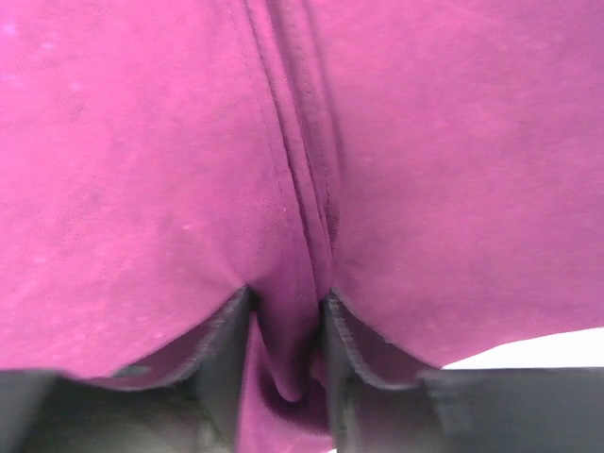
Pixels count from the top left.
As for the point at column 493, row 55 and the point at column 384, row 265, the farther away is the point at column 384, row 265.
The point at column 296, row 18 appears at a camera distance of 0.120 m.
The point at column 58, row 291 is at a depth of 0.160 m.
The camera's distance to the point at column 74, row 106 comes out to 0.135 m.
